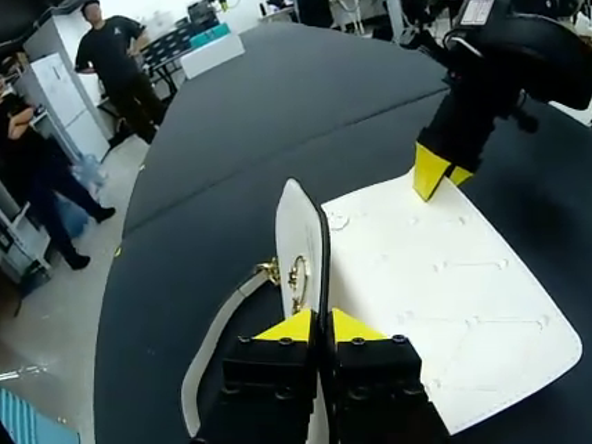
Q1. Depth check: which is nearer the camera, the spot at pixel (181,430) or the spot at pixel (370,15)?
A1. The spot at pixel (181,430)

Q2. With the spot at pixel (303,339) as zero, what's the depth of the spot at pixel (537,181)? Roughly is fine.
A2. 13 centimeters

Q3. the spot at pixel (441,350) further from lens than the spot at pixel (383,389)
A3. Yep

Q4. What depth would a depth sensor at the camera report for the spot at pixel (239,204)? Roughly is fine.
A4. 37 centimeters

Q5. Now find how far the spot at pixel (370,15) is from the spot at pixel (383,389). Roughly is fine.
A5. 545 centimeters

Q6. Straight-line distance, the spot at pixel (441,350) to the spot at pixel (181,430)? Roughly is fine.
A6. 21 centimeters

